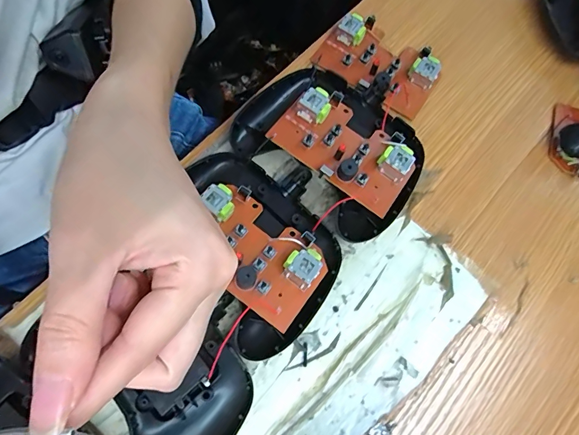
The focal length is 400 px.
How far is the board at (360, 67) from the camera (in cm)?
30.5
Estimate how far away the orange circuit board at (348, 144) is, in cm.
26.4
